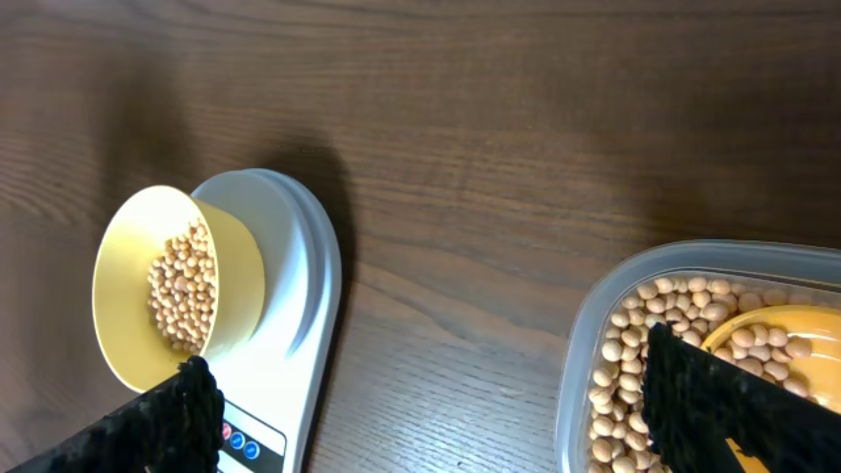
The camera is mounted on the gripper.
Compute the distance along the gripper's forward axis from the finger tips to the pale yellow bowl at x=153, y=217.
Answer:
17.6 cm.
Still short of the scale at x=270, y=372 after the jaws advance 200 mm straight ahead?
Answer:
No.
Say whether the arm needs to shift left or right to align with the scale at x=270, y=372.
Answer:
Left.
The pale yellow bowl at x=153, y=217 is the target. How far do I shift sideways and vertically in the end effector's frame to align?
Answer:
Left: 16.9 cm, then down: 3.1 cm.
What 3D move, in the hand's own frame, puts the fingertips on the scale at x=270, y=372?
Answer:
Left: 9.6 cm, then down: 12.6 cm, then forward: 14.2 cm.
